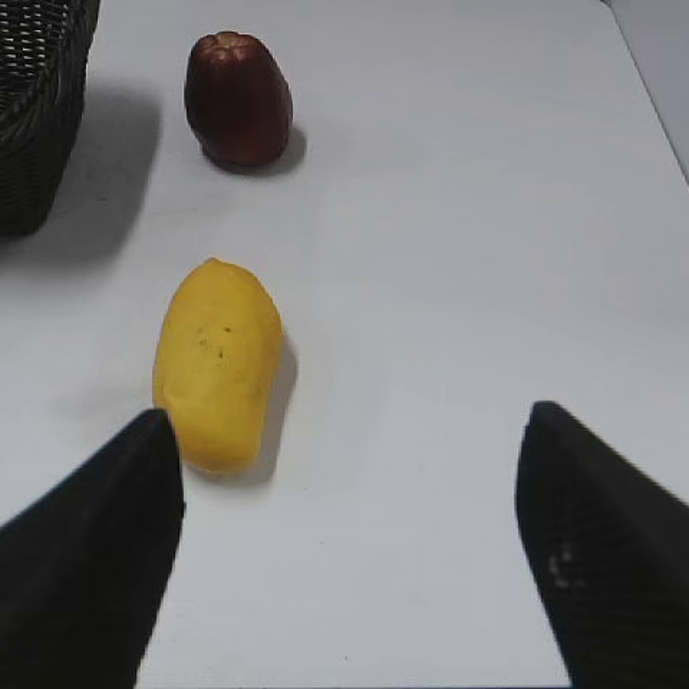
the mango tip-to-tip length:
0.109 meters.
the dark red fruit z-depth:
0.468 meters.
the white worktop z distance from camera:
0.456 meters.
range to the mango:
0.344 meters.
